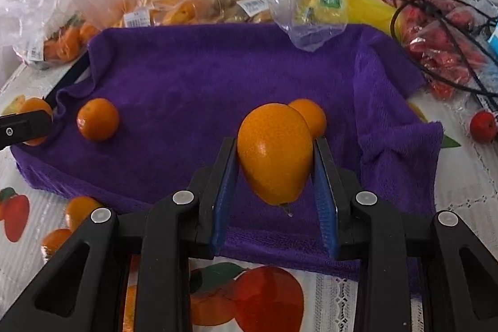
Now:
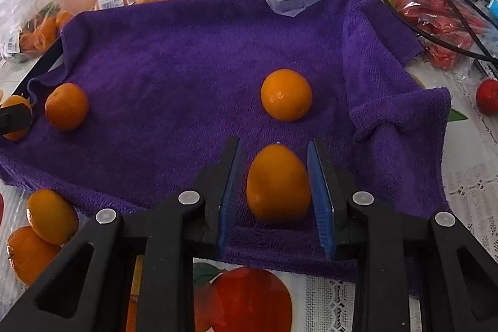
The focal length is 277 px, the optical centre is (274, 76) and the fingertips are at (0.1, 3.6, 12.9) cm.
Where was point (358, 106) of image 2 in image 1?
[366, 134]
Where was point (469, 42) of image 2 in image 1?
[467, 77]
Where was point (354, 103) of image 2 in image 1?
[362, 131]
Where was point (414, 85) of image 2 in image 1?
[414, 117]
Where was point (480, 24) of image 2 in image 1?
[478, 59]
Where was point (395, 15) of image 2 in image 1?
[402, 51]
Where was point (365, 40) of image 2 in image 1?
[374, 76]
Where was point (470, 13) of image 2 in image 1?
[470, 48]
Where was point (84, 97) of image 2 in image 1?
[115, 111]
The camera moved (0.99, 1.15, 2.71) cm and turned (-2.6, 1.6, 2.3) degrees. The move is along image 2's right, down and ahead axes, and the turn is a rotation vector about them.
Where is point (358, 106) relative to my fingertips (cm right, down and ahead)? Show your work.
Match in image 1: (366, 134)
Lens distortion: too large to triangulate
Estimated depth ~ 15.8 cm
Right of the camera ~ 5.0 cm
Down from the camera ~ 1.8 cm
Offset = (right, down, depth) - fingertips = (5.0, 1.8, 15.8) - (0.1, 3.6, 12.9) = (4.9, -1.8, 2.9) cm
If I closed now, would that point be between the fingertips? no
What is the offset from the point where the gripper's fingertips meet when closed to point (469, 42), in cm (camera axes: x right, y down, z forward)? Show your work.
Match in image 1: (467, 77)
Lens distortion: too large to triangulate
Estimated depth ~ 17.9 cm
Right of the camera ~ 15.5 cm
Down from the camera ~ -2.6 cm
Offset = (right, down, depth) - fingertips = (15.5, -2.6, 17.9) - (0.1, 3.6, 12.9) = (15.4, -6.2, 5.0) cm
If I closed now, would that point be between the fingertips? no
